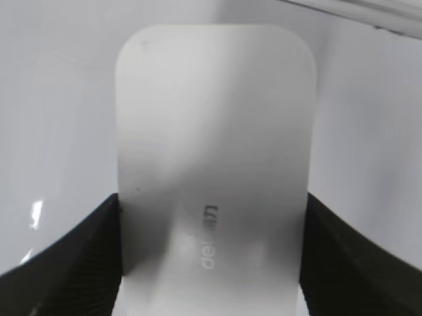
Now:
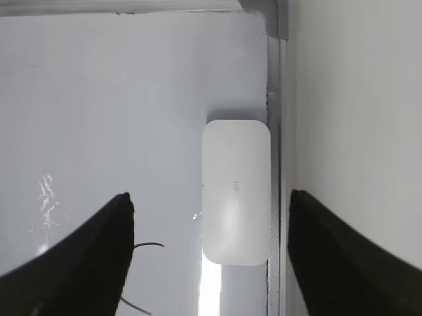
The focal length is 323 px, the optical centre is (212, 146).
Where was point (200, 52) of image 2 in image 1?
out of view
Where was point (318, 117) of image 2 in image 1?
out of view
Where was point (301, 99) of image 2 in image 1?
out of view
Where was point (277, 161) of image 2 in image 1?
out of view
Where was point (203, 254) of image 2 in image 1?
out of view
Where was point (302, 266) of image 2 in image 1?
on the gripper
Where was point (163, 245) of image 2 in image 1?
out of view
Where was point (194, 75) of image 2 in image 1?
out of view
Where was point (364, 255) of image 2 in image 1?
on the gripper
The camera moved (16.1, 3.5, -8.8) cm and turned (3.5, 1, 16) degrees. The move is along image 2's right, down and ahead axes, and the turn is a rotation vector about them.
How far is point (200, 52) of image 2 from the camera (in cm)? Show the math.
In image 1: out of view, so can't triangulate
Depth ≈ 31.4 cm
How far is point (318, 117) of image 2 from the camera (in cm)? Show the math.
In image 1: out of view, so can't triangulate
Depth ≈ 31.1 cm
